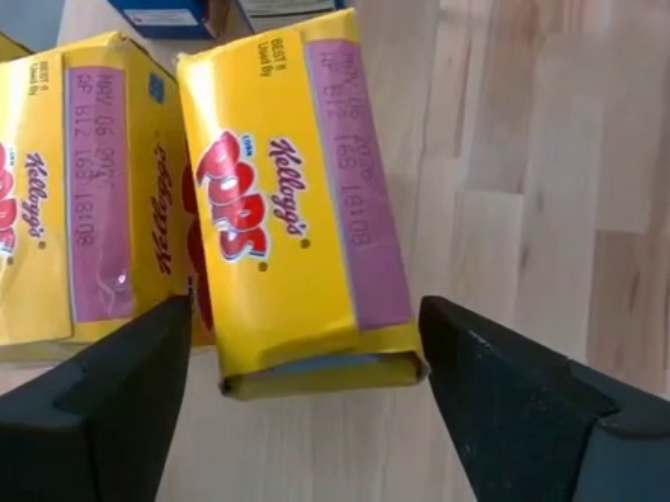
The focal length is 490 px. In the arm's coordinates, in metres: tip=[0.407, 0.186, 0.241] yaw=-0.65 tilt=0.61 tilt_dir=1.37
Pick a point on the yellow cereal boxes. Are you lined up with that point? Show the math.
Yellow cereal boxes: pixel (287, 201)
Where the gripper would land if lowered straight down: (312, 319)
Offset right in the picture ≈ 0.000 m
Offset up in the picture ≈ 0.024 m
Picture right, in the arm's axes = (cos(yaw), sin(yaw)) = (cos(-0.65), sin(-0.65)) = (0.796, -0.605)
Picture up, in the arm's axes = (-sin(yaw), cos(yaw)) = (0.605, 0.796)
Move = offset right · picture right + offset up · picture up = 0.000 · (0.796, -0.605) + 0.024 · (0.605, 0.796) = (0.015, 0.019) m
Goal = tip + move = (0.407, 0.186) + (0.015, 0.019) = (0.422, 0.205) m
Distance to move = √(0.015² + 0.019²) = 0.024 m
Lined up (within 0.02 m)? 0.024 ≥ 0.02, so no
